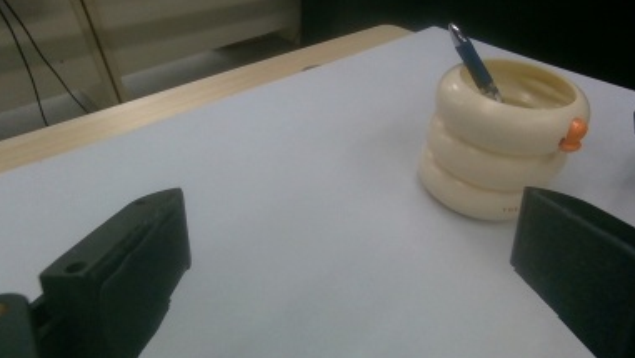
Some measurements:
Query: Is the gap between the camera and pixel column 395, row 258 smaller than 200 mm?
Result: Nope
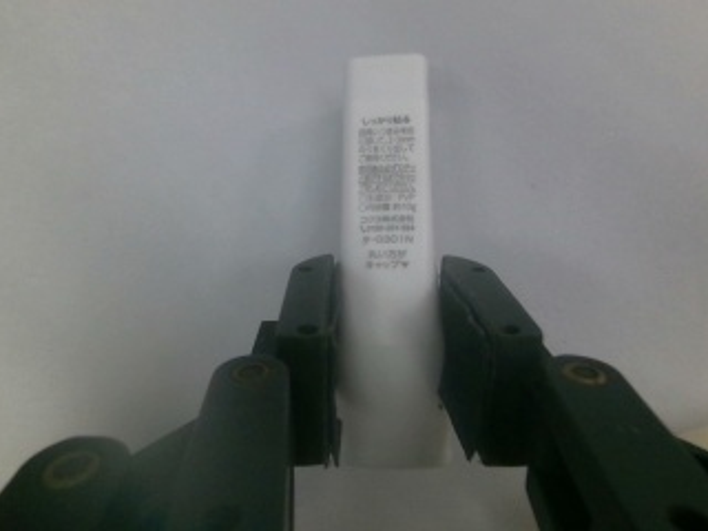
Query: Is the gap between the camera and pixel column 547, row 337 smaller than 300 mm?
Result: Yep
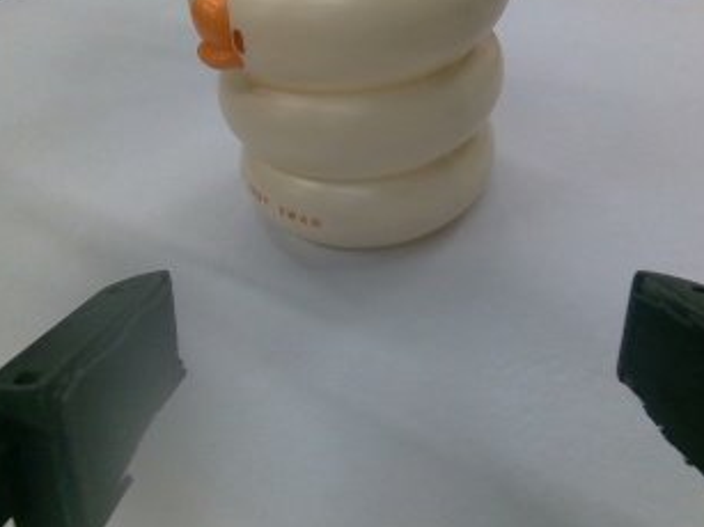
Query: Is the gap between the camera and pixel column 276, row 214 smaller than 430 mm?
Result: Yep
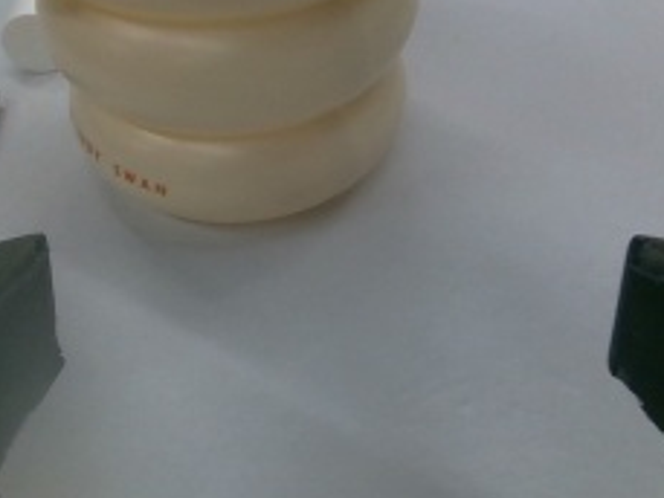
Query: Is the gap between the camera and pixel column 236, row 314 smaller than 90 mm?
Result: Nope
